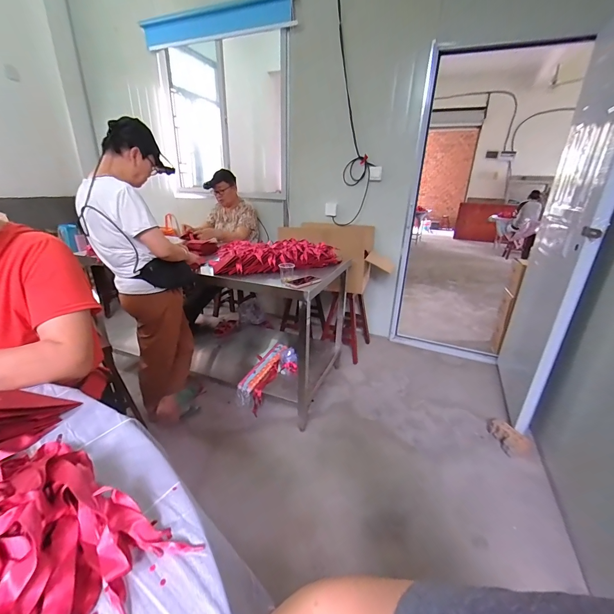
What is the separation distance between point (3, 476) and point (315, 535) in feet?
3.295

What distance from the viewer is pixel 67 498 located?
12.46 inches

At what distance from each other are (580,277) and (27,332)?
5.558 ft

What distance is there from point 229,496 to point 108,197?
1.165m

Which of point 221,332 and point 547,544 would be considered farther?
point 221,332

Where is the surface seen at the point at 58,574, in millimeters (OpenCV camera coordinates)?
(-228, 245, 277)

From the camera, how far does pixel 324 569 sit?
3.277ft

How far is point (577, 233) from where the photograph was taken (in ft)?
4.046

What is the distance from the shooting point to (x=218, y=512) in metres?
1.009

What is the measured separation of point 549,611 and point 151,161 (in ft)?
5.126

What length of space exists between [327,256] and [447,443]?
1.138 metres

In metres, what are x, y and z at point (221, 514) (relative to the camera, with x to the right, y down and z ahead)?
(-0.286, 0.691, 1.008)

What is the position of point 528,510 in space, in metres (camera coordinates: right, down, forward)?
(0.904, 0.829, 1.233)

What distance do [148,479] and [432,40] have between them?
88.89 inches

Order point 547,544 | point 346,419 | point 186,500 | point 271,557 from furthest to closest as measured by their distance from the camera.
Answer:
point 346,419 → point 547,544 → point 271,557 → point 186,500

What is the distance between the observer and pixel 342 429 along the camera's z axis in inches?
67.39

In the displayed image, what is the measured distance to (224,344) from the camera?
94.62 inches

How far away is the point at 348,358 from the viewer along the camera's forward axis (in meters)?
2.232

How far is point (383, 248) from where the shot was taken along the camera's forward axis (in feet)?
7.753

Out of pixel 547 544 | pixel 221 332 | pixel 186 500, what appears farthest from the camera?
pixel 221 332

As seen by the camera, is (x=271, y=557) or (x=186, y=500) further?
(x=271, y=557)

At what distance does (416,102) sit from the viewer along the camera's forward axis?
1838 mm

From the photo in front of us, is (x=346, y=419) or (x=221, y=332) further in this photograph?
(x=221, y=332)
